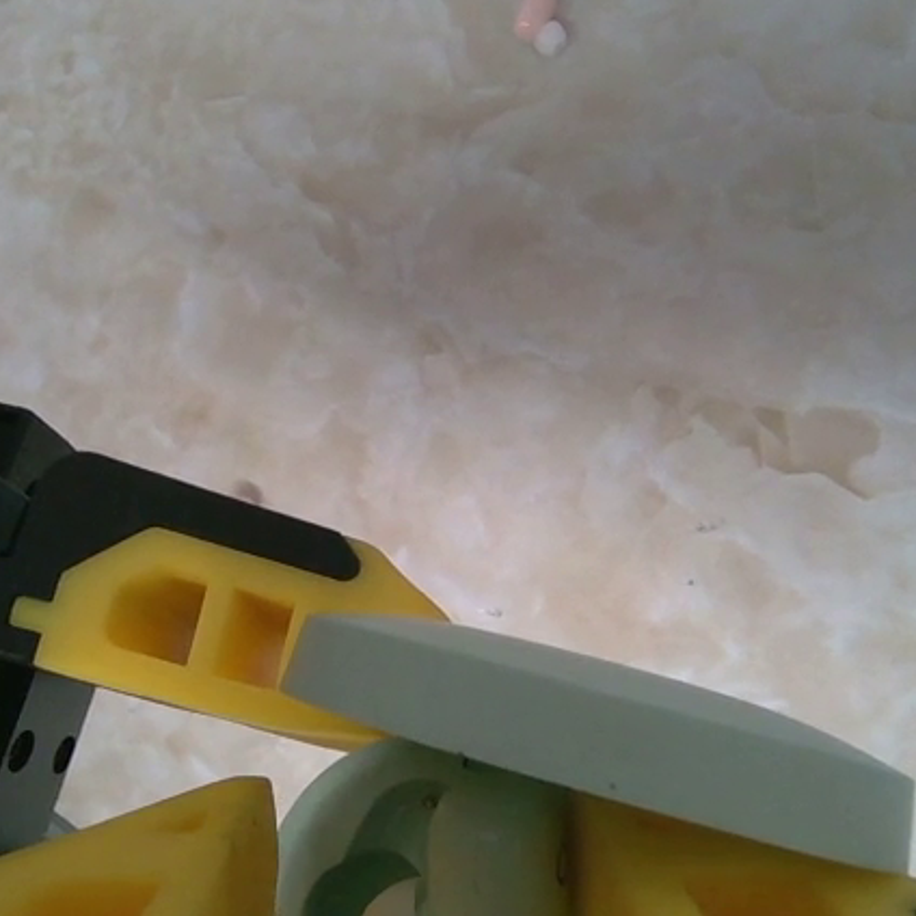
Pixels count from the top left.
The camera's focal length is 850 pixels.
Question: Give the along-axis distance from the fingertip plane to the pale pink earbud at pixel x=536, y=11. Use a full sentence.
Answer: Along the tool axis, the pale pink earbud at pixel x=536, y=11 sits beyond the tool tip by 31.1 centimeters.

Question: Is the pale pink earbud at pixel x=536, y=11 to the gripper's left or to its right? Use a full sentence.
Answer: Horizontally, the pale pink earbud at pixel x=536, y=11 is offset from the gripper to the right.

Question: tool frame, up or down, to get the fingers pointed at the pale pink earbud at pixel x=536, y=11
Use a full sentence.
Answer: For pointing at the pale pink earbud at pixel x=536, y=11, the required vertical shift in the gripper's frame is up.

